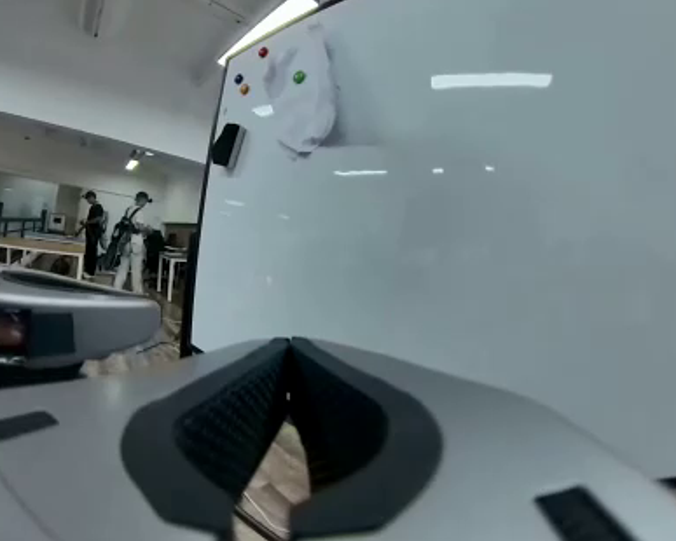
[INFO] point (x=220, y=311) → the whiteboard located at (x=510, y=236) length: 23.6 inches.
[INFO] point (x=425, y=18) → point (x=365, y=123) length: 9.5 inches.
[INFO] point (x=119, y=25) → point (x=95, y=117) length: 45.5 inches.
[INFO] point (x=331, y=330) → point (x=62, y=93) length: 149.2 inches.
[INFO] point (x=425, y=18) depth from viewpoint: 13.6 inches.
